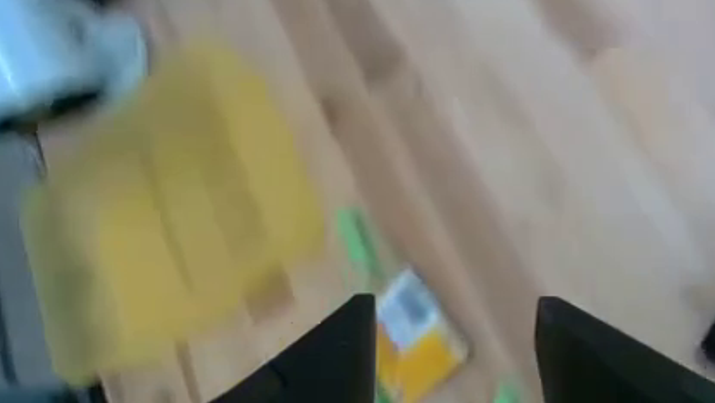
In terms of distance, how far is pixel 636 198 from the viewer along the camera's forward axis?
1.060ft

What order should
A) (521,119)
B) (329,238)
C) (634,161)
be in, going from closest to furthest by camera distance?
(634,161) < (521,119) < (329,238)

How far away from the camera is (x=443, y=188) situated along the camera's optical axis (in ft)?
1.276

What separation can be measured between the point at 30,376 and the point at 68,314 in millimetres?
1611

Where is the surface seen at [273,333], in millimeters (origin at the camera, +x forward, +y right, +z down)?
(445, -66, 104)

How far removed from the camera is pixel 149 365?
20.00 inches

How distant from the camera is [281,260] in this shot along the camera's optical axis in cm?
45.2

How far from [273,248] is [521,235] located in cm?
20.2

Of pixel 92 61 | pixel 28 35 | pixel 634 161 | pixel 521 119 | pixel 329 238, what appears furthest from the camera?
pixel 92 61

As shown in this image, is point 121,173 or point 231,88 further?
point 121,173

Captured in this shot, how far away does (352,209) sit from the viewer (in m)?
0.424

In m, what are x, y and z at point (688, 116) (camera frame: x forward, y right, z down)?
(0.316, 0.195, -0.050)

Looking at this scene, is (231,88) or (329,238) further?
(231,88)

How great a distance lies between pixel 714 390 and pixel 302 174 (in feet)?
1.318

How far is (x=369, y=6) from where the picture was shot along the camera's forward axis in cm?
44.7

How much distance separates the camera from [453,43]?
0.403m

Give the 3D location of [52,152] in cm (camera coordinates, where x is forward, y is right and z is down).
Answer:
(62.9, -32.5, -5.2)

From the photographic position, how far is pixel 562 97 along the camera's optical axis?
356 millimetres

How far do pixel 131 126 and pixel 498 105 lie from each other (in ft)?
1.201

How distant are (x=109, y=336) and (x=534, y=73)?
0.442 m

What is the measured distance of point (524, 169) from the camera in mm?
362

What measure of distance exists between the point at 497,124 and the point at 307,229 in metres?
0.167

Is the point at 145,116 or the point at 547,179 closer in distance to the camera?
the point at 547,179
